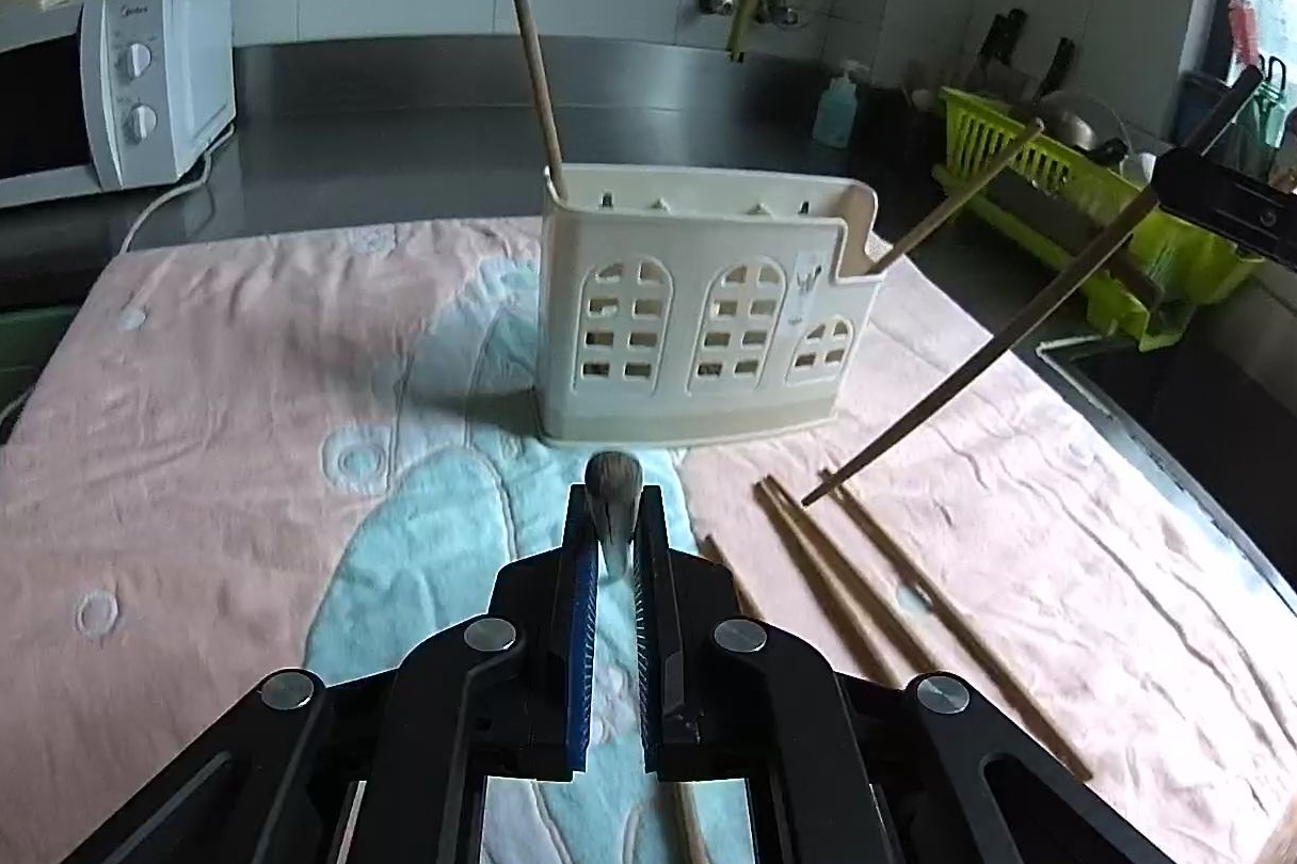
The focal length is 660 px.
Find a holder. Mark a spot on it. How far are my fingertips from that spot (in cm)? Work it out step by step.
Where the fingertips would meet: pixel (619, 510), depth ≈ 13.1 cm
Holder: pixel (705, 333), depth ≈ 33.9 cm
Forward = object depth - fingertip depth = 33.9 - 13.1 = 20.8 cm
Right of the fingertips ≈ 4.4 cm
Down from the fingertips ≈ -3.8 cm
Distance = sqrt(forward^2 + right^2 + down^2) = sqrt(20.8^2 + 4.4^2 + (-3.8)^2) = 21.6 cm
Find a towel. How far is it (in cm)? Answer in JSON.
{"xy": [209, 461], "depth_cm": 31.2}
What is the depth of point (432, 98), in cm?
101.8
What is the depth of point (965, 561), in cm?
32.0
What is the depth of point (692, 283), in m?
0.320
